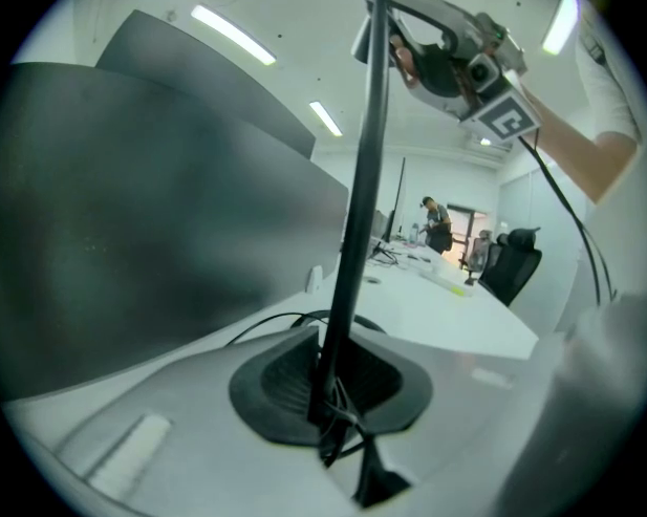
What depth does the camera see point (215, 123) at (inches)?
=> Approximately 4.1 in.
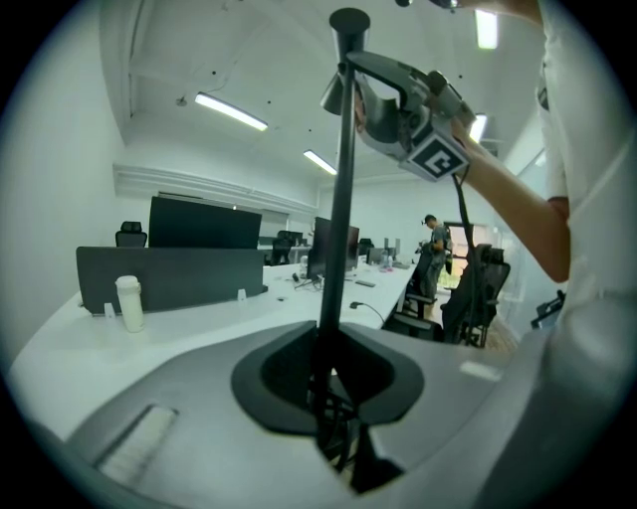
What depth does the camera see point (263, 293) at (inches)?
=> Approximately 33.0 in.
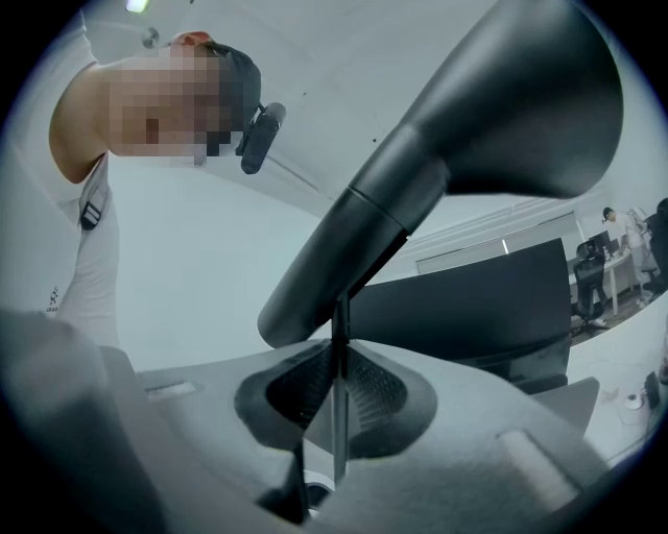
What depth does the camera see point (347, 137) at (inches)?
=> Approximately 79.7 in.
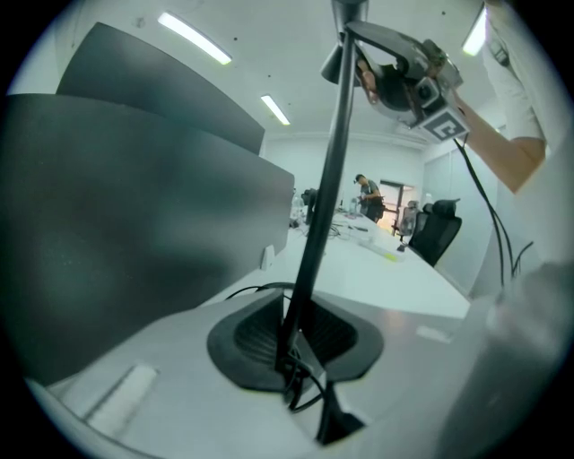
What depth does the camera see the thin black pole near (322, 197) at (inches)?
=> Approximately 2.8 in.
